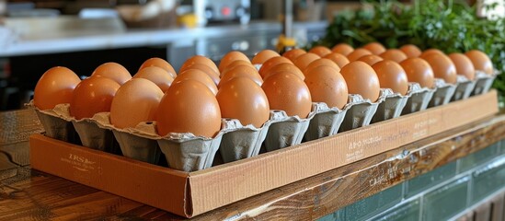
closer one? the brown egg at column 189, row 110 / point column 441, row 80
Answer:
The brown egg at column 189, row 110, by the look of it.
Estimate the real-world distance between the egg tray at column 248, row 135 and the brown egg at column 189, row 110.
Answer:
It comes to 5.6 cm.
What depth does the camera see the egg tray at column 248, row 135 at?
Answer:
Its depth is about 77.7 cm.
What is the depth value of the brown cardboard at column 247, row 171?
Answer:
Close to 77.5 cm.
